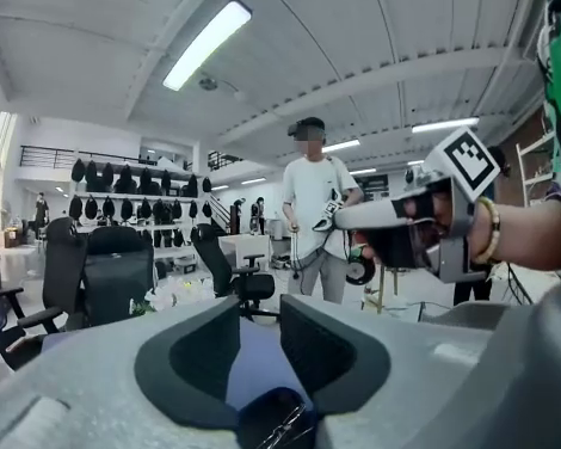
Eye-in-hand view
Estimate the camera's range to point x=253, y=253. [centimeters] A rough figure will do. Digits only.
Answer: 330
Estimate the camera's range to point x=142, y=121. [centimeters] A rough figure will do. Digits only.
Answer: 220
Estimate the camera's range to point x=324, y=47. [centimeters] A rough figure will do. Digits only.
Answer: 140
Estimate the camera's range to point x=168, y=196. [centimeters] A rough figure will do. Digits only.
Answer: 231
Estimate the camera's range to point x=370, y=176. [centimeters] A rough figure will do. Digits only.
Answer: 543
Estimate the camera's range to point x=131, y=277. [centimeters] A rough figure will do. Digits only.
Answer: 95
